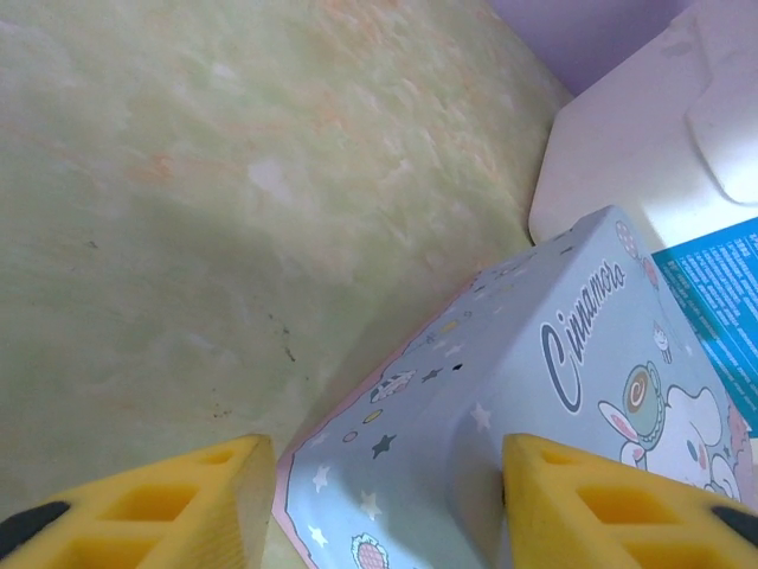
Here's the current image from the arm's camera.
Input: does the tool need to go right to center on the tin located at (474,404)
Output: Yes
